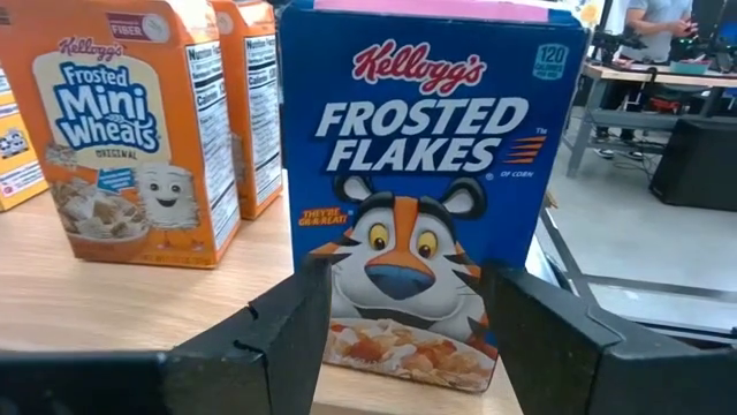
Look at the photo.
Which is the more faraway one, pixel (653, 278) or pixel (678, 225)?
=> pixel (678, 225)
I'm wondering how far pixel (485, 66) is from pixel (678, 225). (Unit: meters) Just the number.
=> 3.076
Determine whether pixel (518, 256) or pixel (190, 131) is closer to the camera.
=> pixel (518, 256)
From where this photo was taken, how far away is pixel (248, 225) (meters)? Just the number.
=> 0.230
Can you see whether pixel (666, 166) or pixel (485, 66) is farther from the camera?
=> pixel (666, 166)
